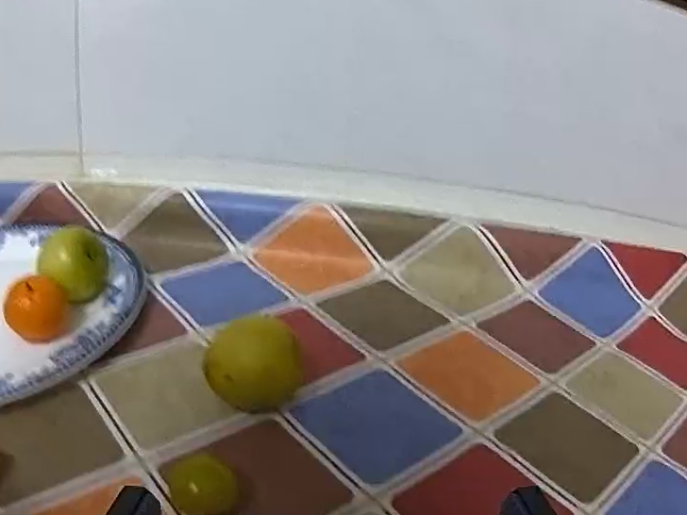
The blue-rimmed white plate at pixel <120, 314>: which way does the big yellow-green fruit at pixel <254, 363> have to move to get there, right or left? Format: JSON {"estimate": "left"}
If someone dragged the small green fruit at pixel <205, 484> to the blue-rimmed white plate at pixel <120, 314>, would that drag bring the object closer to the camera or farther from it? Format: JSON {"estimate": "farther"}
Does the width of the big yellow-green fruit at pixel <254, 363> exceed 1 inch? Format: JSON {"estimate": true}
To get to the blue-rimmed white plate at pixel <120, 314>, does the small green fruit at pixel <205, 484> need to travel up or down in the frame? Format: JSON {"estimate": "up"}
